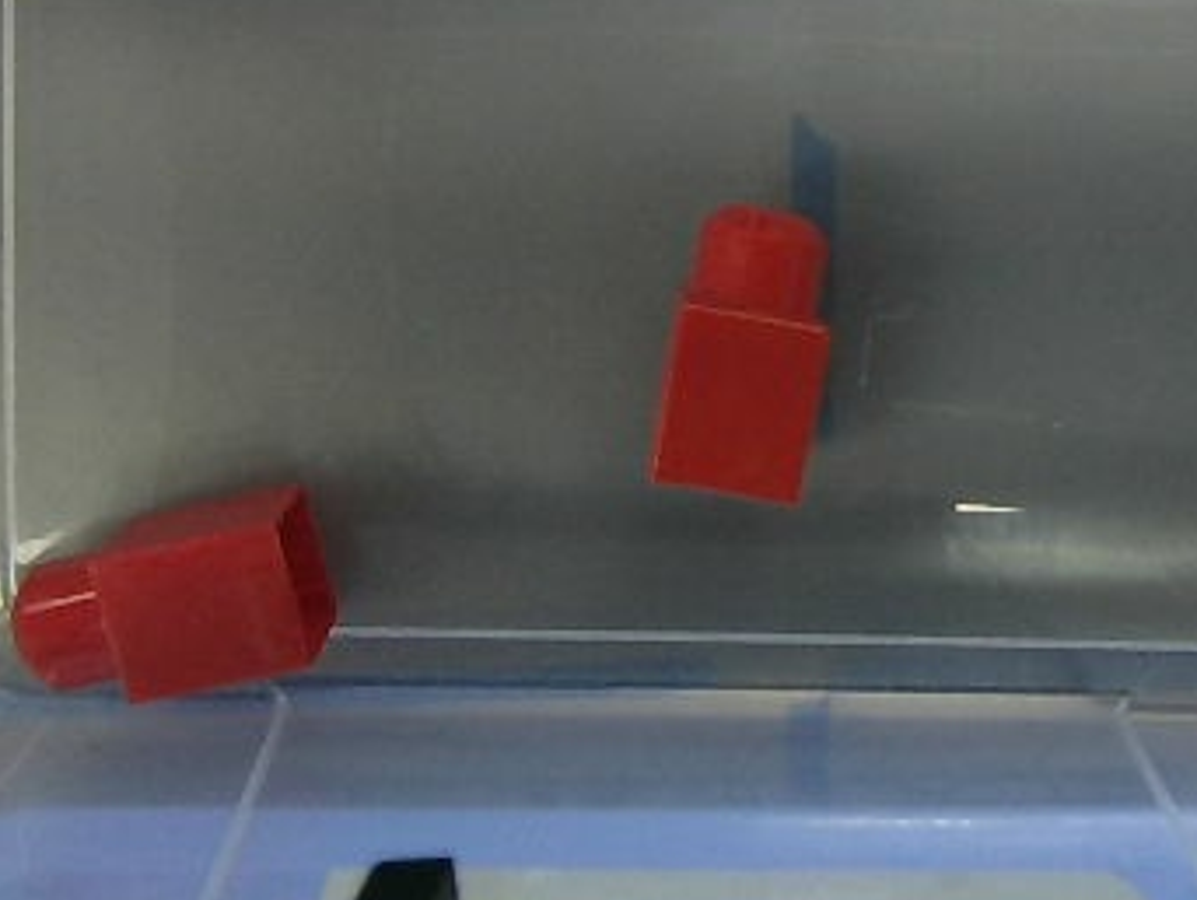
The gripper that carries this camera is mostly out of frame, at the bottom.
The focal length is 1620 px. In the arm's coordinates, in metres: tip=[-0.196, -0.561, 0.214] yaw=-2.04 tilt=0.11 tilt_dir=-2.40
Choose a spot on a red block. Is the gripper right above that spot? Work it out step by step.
Red block: at (211, 593)
Where the gripper would land: (815, 460)
Gap right in the image ≈ -0.119 m
Gap up in the image ≈ -0.022 m
Image right, in the arm's axes = (cos(yaw), sin(yaw)) = (cos(-2.04), sin(-2.04)) = (-0.452, -0.892)
Image up, in the arm's axes = (-sin(yaw), cos(yaw)) = (0.892, -0.452)
Move = gap right * image right + gap up * image up = -0.119 * (-0.452, -0.892) + (-0.022) * (0.892, -0.452) = (0.034, 0.116) m
New position = tip + move = (-0.196, -0.561) + (0.034, 0.116) = (-0.162, -0.445) m
Length of the move = sqrt(0.034^2 + 0.116^2) = 0.121 m
Lined up (within 0.02 m)? 0.121 >= 0.02, so no
